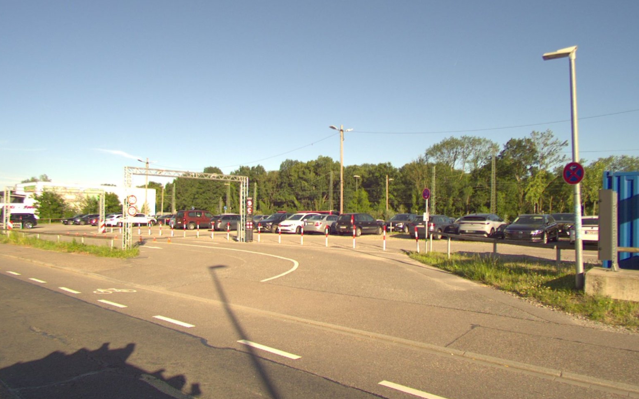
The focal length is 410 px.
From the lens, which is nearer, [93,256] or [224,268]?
[224,268]

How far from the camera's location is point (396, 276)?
10.9 meters

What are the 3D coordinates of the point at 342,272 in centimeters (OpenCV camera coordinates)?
(63, 199, 1154)

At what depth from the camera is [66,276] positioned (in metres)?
11.6

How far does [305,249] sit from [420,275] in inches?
340

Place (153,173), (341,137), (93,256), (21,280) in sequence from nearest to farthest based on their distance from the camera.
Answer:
(21,280), (93,256), (153,173), (341,137)

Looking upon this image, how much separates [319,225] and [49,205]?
53.0 metres

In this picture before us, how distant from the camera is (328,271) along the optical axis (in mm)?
11714

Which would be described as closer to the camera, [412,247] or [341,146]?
[412,247]

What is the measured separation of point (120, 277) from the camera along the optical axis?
11213 millimetres

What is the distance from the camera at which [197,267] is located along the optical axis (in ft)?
42.9

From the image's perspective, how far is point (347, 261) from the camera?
45.8 feet

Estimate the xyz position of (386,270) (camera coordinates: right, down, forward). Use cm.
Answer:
(191, 198, 1179)

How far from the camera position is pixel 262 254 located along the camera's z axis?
16.5m

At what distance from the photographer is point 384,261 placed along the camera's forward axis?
14.3 meters

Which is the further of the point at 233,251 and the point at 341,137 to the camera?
the point at 341,137

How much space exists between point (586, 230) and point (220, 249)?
16391mm

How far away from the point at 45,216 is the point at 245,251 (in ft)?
193

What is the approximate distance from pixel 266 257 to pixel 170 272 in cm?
417

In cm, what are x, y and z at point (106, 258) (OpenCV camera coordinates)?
(-814, 219, 1523)

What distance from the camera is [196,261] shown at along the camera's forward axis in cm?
1457

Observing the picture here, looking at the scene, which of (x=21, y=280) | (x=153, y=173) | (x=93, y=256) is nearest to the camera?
(x=21, y=280)

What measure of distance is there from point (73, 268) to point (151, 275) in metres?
3.78
